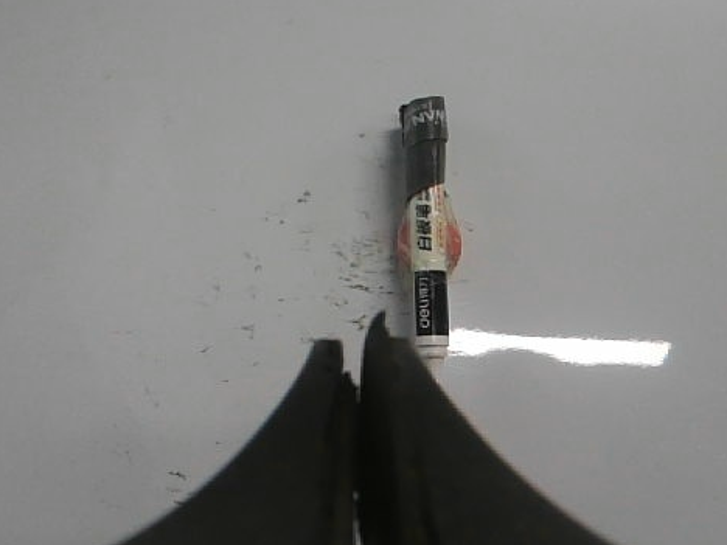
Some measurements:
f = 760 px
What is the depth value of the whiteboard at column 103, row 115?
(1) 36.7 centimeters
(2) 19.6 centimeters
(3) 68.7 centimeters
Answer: 1
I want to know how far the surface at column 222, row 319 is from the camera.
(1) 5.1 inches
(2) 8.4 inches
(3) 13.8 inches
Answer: 3
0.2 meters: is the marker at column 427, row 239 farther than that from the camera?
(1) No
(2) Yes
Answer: 2
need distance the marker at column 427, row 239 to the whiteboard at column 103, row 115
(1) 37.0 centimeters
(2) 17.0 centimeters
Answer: 2
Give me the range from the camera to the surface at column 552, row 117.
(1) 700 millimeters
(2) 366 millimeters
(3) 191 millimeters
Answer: 2
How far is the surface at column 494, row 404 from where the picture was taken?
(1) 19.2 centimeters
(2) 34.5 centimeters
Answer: 2
